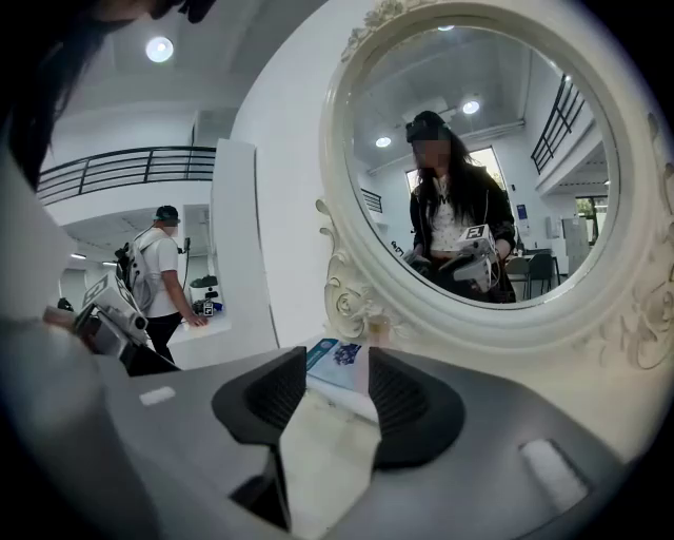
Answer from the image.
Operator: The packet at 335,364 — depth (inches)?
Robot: 10 inches.
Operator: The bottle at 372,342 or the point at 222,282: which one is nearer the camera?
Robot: The bottle at 372,342.
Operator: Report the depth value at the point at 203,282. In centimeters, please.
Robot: 170 centimeters.
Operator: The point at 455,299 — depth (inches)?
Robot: 8 inches.
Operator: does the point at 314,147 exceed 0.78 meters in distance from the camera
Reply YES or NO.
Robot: NO.
